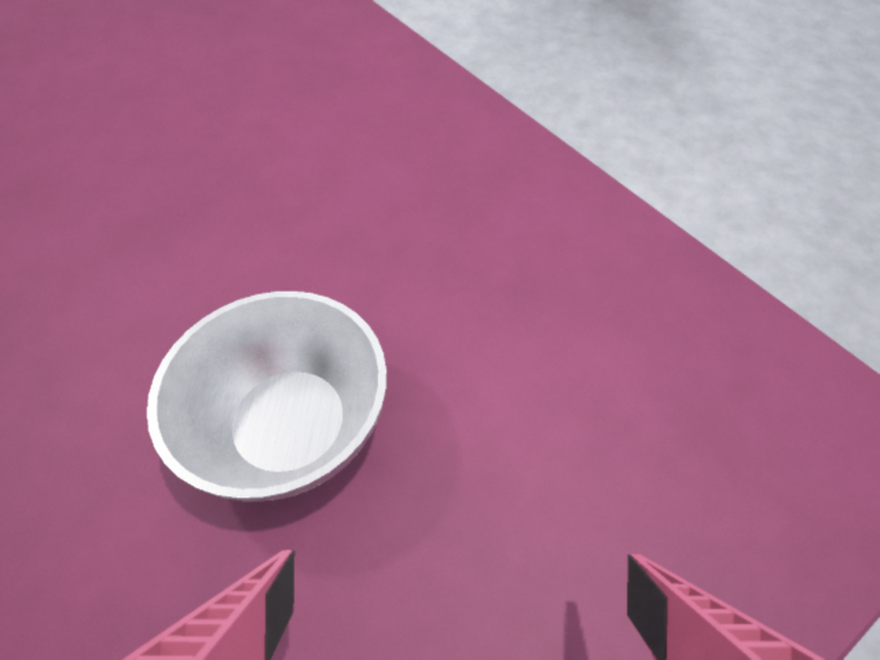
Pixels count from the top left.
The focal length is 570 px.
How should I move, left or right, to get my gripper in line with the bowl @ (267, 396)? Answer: left
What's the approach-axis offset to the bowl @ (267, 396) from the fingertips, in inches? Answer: 3.6 inches
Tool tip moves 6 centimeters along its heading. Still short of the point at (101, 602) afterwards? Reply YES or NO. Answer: NO
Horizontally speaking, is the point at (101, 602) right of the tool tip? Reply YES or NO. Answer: NO
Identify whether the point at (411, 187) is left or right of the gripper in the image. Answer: left
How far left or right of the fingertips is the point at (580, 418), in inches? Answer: right 2.3 inches
